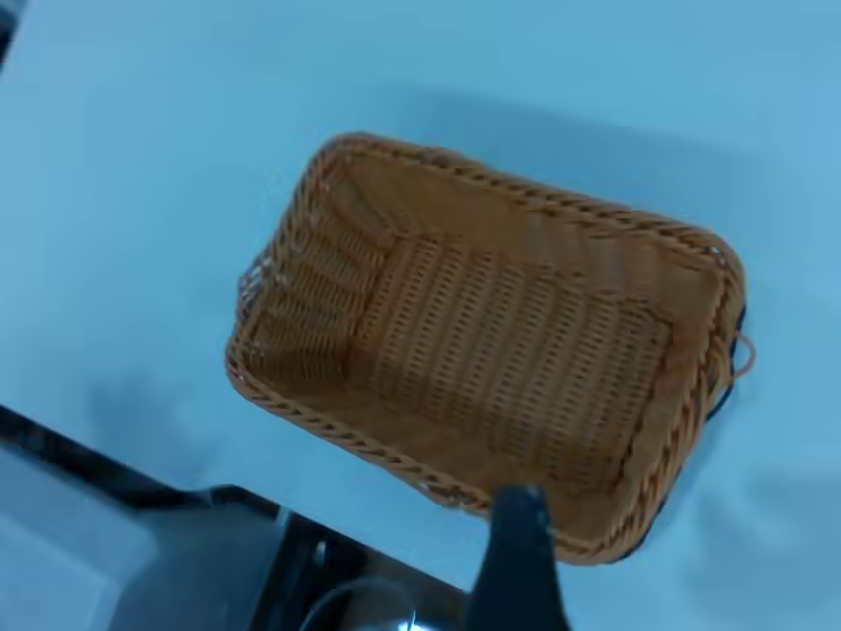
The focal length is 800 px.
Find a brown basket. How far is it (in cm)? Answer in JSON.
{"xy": [500, 341], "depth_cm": 60.8}
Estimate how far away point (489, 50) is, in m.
0.652
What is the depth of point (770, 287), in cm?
54.9
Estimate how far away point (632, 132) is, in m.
0.599
